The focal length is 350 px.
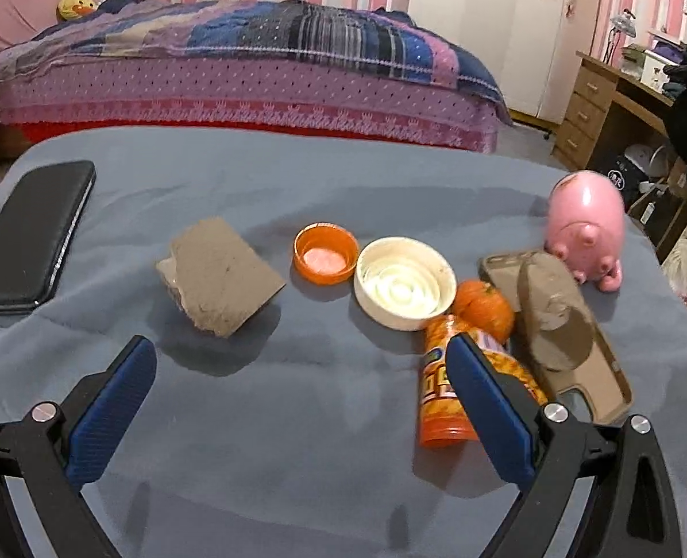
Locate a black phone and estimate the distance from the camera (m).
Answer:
(32, 236), 0.168 m

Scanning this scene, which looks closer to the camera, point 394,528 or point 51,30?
point 394,528

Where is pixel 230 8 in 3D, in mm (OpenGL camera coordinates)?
(-508, 1291, -1275)

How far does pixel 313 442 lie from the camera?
144mm

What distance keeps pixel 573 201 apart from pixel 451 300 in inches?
5.76

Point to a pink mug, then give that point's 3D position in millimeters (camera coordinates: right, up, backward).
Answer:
(586, 225), at (184, 33, -218)

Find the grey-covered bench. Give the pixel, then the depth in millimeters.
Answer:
(299, 506), 123 millimeters

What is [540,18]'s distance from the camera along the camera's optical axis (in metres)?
1.74

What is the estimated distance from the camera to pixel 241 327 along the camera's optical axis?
0.584 ft

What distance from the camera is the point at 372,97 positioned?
0.96 metres

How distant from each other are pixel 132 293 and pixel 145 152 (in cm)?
16.9

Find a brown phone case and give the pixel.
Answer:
[598,368]

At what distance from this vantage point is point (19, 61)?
0.71m

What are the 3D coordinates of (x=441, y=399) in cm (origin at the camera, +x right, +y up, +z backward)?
(4.4, -5.3, -14.5)

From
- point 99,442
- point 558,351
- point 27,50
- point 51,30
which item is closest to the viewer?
point 99,442

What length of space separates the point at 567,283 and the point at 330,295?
142 mm

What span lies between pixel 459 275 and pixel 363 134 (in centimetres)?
92.2

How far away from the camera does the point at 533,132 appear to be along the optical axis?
7.256 feet

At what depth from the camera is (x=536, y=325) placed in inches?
6.76

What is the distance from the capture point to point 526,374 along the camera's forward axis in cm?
16.9

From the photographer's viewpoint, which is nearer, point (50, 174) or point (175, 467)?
point (175, 467)
